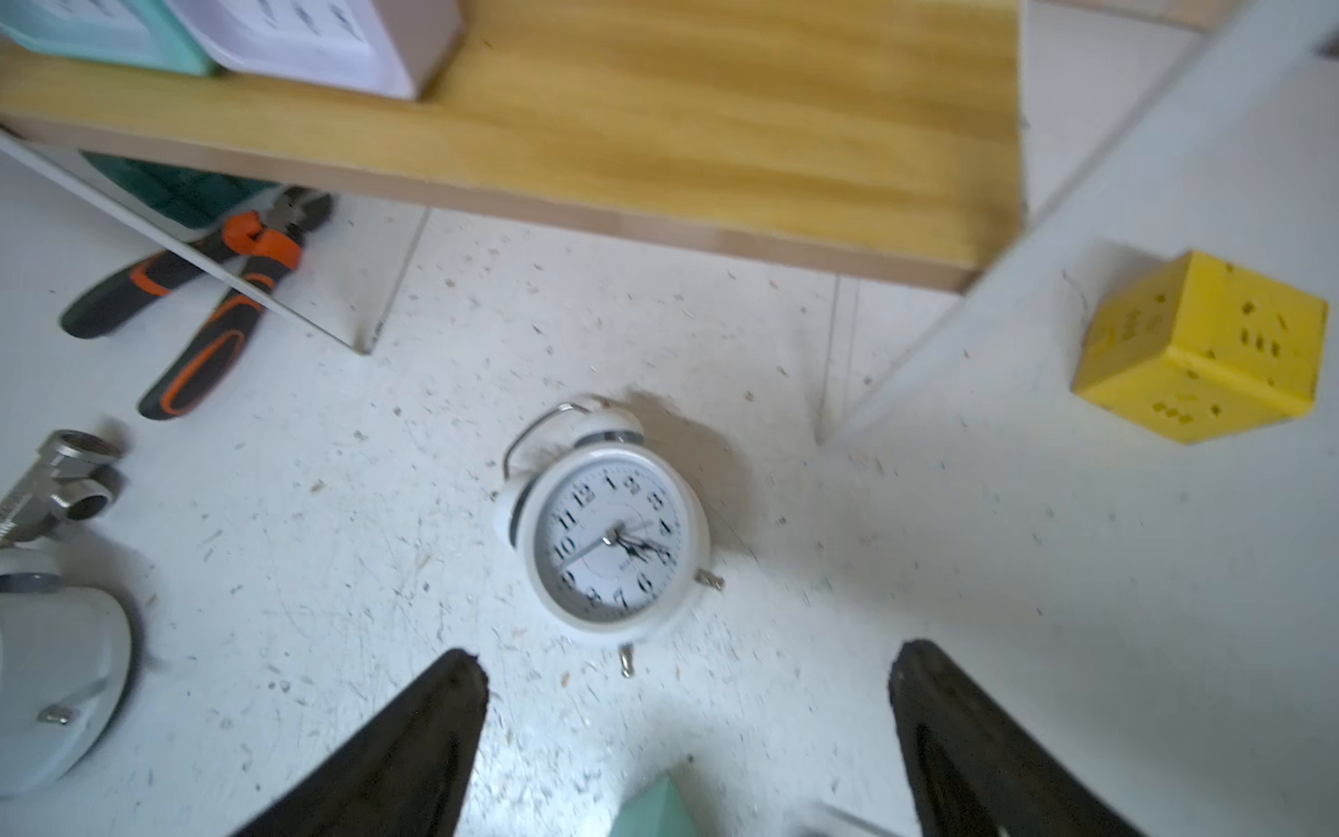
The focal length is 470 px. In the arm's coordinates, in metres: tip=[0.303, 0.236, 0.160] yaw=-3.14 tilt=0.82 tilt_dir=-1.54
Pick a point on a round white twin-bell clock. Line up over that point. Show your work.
Round white twin-bell clock: pixel (616, 539)
Spot straight below the gripper: (691, 629)
Offset right in the picture ≈ -0.033 m
Offset up in the picture ≈ 0.036 m
Picture right, in the arm's axes = (cos(yaw), sin(yaw)) = (cos(-3.14), sin(-3.14)) = (-1.000, -0.002)
Picture up, in the arm's axes = (-sin(yaw), cos(yaw)) = (0.002, -1.000)
Move = offset right × picture right + offset up × picture up = -0.033 × (-1.000, -0.002) + 0.036 × (0.002, -1.000) = (0.033, -0.036) m
Target = tip + move = (0.303, 0.236) + (0.033, -0.036) = (0.336, 0.200) m
Length of the move = √(0.033² + (-0.036)²) = 0.049 m
Lined up already (within 0.02 m)? 0.049 ≥ 0.02, so no
